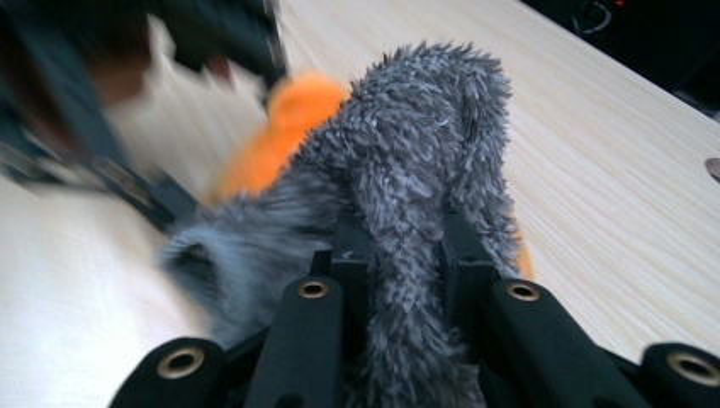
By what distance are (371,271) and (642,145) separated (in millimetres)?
378

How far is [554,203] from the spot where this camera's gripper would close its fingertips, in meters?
0.214

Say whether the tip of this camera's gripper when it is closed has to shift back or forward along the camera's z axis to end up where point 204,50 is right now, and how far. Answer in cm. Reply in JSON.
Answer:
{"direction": "forward", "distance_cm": 4.1}

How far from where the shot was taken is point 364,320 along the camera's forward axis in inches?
3.03

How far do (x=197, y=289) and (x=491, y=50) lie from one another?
38.6 cm

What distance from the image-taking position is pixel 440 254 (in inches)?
3.28

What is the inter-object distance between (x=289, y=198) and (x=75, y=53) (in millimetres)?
91

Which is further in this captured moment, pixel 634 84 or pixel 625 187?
pixel 634 84

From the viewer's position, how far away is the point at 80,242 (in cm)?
20.3

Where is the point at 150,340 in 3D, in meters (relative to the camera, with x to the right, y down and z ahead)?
(-0.101, 0.066, 0.178)

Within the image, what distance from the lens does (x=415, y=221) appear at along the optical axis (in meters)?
0.085

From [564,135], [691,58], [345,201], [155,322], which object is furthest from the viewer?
[691,58]

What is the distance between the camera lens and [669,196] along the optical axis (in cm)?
30.1

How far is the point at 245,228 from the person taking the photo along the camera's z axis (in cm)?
10.5

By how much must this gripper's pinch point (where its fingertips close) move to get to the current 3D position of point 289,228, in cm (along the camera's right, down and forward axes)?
(-2.8, 0.0, -1.2)

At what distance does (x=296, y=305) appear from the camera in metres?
0.066

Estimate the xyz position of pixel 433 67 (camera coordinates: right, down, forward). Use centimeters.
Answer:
(1.9, -3.4, 9.3)

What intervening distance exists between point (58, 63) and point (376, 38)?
323 millimetres

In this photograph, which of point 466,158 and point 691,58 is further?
point 691,58

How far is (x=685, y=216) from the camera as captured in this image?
28.9 cm

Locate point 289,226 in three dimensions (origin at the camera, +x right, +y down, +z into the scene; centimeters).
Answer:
(-1.9, 0.6, 10.1)

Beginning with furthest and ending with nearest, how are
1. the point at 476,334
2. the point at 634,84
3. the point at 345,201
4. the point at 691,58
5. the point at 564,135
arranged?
the point at 691,58 > the point at 634,84 > the point at 564,135 > the point at 345,201 > the point at 476,334

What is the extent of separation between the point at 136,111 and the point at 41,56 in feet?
0.561

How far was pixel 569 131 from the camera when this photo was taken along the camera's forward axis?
0.336m

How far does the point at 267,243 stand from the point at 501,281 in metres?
0.059

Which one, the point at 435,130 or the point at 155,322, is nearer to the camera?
the point at 435,130

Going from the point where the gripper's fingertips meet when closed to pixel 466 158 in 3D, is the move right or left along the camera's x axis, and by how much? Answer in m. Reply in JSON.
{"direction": "right", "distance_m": 0.019}
